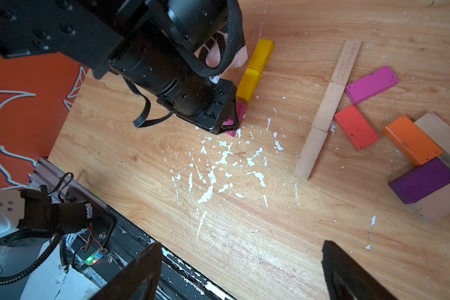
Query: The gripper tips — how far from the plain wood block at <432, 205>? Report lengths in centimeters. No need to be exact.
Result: Approx. 26 cm
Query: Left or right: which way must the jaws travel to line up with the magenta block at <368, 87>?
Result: Right
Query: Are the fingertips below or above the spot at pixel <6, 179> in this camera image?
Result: Below
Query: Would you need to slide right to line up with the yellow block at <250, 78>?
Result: Yes
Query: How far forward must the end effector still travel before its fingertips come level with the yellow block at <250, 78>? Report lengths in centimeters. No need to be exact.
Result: Approx. 30 cm
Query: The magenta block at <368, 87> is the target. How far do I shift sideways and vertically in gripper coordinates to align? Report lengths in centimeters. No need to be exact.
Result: Right: 19 cm and up: 5 cm
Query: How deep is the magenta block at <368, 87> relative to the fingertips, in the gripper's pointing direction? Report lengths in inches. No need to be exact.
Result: Approx. 8 in
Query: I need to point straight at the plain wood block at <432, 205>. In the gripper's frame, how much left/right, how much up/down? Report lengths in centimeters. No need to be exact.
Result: Right: 23 cm and down: 6 cm
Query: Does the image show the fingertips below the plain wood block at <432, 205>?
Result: Yes
